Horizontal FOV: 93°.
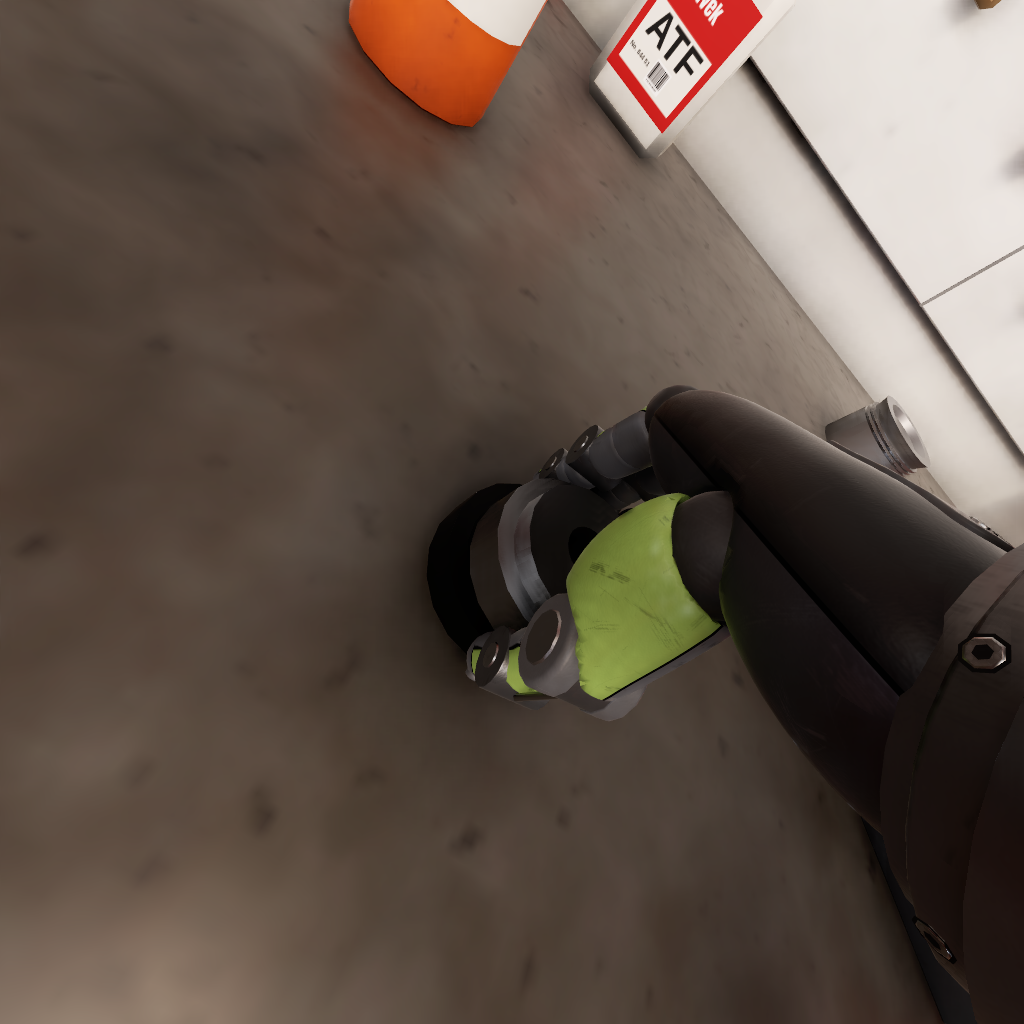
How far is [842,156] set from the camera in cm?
53.1

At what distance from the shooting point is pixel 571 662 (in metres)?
0.102

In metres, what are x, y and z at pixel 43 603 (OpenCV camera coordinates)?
(-0.107, 0.021, 0.112)

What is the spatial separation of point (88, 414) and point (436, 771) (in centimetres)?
14.0

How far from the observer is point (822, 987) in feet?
0.692

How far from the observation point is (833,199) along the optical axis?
1.881 ft

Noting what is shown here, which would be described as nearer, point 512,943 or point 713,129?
point 512,943

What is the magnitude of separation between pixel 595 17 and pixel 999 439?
75.7 centimetres

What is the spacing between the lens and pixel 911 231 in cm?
55.3

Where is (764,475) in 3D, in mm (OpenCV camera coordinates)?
(42, -6, 81)

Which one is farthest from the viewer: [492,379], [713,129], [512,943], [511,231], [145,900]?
[713,129]

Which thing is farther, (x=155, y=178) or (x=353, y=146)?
(x=353, y=146)

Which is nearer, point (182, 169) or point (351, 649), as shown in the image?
point (351, 649)

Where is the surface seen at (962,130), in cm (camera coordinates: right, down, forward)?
(45.0, -38.1, 48.7)

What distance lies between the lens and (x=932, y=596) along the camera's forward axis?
55 mm

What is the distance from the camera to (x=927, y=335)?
63.3 cm

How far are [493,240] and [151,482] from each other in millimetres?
224

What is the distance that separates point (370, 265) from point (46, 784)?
20.2cm

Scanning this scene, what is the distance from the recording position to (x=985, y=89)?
46.4cm

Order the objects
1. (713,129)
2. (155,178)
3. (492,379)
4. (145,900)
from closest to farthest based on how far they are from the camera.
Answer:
1. (145,900)
2. (155,178)
3. (492,379)
4. (713,129)

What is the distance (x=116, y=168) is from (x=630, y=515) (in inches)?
7.97

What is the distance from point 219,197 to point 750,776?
0.335 m

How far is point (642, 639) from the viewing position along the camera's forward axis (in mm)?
91
